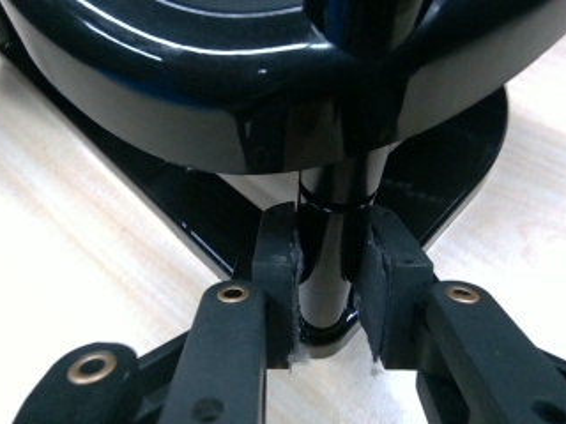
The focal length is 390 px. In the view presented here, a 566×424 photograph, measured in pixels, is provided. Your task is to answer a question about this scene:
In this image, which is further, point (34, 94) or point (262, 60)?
point (34, 94)

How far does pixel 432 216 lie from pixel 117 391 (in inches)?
5.28

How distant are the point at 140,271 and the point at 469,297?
0.123 m

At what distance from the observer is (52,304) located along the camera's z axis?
0.471 ft

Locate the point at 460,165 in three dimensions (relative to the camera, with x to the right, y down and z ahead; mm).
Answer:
(81, -21, 173)

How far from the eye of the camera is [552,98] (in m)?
0.216

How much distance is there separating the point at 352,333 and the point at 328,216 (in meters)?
0.060

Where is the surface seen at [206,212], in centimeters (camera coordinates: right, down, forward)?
(-3.1, 0.0, 15.7)

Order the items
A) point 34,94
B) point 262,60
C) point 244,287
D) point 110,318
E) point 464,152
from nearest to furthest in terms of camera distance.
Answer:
point 262,60
point 244,287
point 110,318
point 464,152
point 34,94

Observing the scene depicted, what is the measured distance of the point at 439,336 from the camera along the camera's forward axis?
0.207 feet

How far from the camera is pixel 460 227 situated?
162 millimetres

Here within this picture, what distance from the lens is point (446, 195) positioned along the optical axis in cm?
16.3

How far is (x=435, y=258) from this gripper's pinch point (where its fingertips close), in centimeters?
6.4

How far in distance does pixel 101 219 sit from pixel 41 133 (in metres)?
0.073

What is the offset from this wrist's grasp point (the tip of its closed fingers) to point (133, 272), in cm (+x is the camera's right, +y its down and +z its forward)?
(-7.0, 1.7, 3.9)

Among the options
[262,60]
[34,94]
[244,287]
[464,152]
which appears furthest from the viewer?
[34,94]

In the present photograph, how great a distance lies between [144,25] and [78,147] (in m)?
0.170

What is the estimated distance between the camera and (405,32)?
0.044 m

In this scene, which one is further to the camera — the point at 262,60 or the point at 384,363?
the point at 384,363

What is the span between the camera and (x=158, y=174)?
17.1 centimetres

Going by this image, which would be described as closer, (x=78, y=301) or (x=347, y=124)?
(x=347, y=124)

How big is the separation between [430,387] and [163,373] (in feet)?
0.153

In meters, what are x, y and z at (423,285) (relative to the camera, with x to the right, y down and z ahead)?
(0.027, 0.014, 0.073)

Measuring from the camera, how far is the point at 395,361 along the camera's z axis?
78 millimetres

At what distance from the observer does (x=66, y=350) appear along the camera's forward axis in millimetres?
133

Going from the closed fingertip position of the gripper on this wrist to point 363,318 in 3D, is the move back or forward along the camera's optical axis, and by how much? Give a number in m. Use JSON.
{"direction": "back", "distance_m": 0.023}

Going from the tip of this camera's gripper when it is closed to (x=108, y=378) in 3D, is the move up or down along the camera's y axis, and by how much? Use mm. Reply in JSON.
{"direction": "down", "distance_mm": 17}
